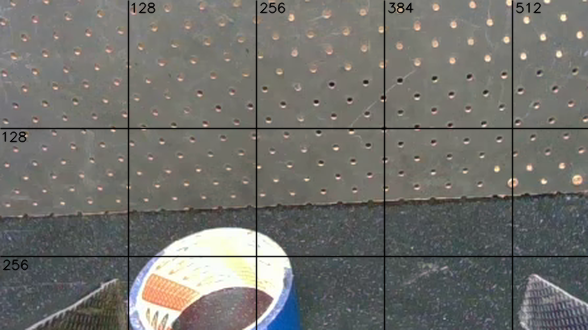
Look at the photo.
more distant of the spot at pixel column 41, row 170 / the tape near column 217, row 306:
The spot at pixel column 41, row 170
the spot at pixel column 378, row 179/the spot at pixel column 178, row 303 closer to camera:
The spot at pixel column 178, row 303
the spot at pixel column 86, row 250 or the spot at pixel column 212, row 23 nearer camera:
The spot at pixel column 212, row 23
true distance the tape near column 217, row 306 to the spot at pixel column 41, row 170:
217 mm
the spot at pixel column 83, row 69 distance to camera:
351 mm
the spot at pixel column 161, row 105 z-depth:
357 mm
